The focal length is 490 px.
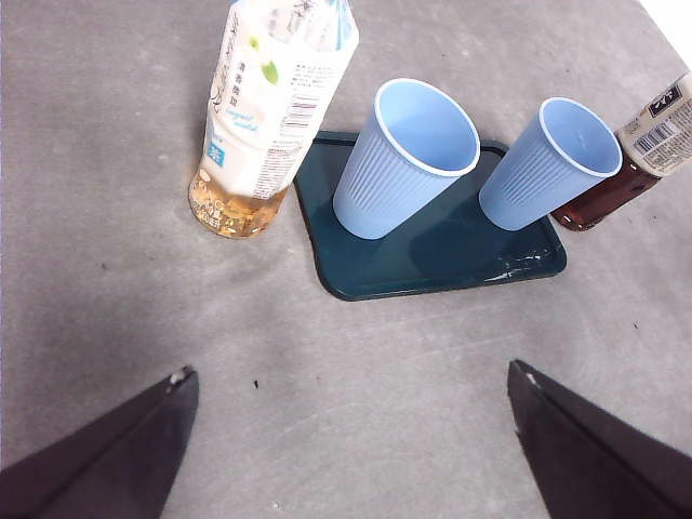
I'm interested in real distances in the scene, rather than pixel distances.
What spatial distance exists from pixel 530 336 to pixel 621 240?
21.1cm

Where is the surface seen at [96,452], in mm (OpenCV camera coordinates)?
(-43, 32, 83)

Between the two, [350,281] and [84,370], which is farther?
[350,281]

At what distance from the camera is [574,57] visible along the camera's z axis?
28.40 inches

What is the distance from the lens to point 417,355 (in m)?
0.377

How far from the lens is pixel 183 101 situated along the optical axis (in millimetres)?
398

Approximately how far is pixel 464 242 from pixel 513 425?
160 millimetres

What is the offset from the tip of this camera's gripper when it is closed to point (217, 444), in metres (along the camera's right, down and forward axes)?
(-0.082, 0.080, 0.168)

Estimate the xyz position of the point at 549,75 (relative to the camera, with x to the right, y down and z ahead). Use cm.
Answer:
(26.4, -25.0, 66.6)

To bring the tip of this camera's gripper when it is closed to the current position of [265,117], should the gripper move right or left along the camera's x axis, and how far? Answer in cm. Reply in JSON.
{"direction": "left", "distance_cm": 4.7}

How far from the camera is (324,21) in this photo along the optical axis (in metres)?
0.236

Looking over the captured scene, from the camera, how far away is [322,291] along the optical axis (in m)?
0.369

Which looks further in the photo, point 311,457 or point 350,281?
point 350,281

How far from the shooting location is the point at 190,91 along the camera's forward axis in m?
0.405

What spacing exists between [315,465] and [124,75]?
0.324 meters

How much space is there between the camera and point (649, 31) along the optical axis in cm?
89.4

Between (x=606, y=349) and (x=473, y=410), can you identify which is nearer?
(x=473, y=410)

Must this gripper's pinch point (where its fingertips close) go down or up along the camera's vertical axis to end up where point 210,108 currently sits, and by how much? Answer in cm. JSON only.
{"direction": "up", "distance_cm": 11.7}

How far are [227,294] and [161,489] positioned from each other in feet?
0.785

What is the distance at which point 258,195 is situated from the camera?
12.56 inches

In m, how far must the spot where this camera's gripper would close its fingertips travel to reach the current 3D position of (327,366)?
0.225

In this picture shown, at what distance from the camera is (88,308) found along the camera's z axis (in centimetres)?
29.8

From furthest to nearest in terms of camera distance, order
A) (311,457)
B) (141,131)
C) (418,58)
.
(418,58) → (141,131) → (311,457)

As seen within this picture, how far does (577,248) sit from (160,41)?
0.446 metres

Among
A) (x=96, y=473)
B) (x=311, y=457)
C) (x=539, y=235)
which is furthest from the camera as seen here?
(x=539, y=235)

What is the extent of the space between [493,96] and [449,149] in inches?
10.48

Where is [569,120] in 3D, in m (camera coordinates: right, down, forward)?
(0.193, -0.126, 0.443)
